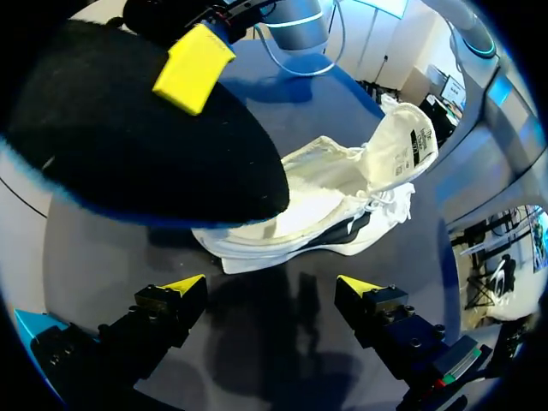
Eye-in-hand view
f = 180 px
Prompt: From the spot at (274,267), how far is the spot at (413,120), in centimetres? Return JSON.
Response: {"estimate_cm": 21.2}

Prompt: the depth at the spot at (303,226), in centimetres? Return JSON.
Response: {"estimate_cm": 21.5}

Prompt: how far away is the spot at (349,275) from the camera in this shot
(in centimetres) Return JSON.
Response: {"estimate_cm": 21.0}

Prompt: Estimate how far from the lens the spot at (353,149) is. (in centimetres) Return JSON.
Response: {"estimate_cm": 15.5}

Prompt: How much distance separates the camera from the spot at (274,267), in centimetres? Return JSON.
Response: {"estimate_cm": 21.0}

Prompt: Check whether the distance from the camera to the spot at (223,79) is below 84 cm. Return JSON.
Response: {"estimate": true}

